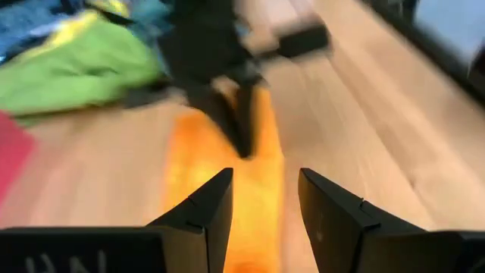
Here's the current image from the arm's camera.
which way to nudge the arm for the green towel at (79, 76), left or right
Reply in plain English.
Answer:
Left, judging by the image.
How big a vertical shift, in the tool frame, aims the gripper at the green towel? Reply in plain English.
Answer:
Nudge it 1.6cm up.
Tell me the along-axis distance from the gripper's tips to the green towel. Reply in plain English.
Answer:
About 31.0cm, forward only.
